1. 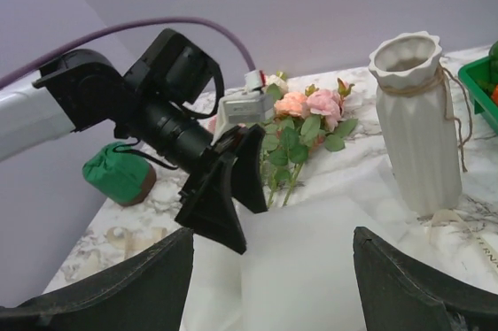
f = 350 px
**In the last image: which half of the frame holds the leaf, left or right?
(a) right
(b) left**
a

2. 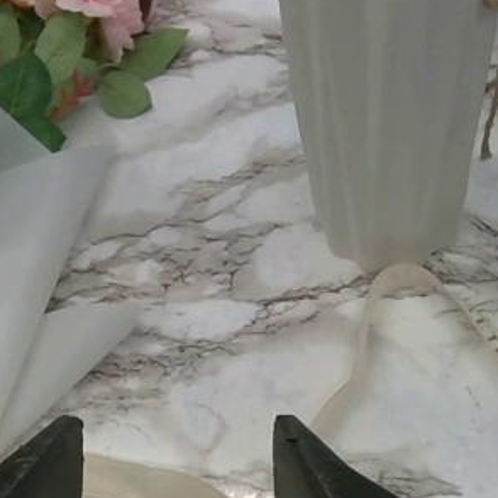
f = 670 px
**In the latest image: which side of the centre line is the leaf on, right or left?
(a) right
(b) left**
b

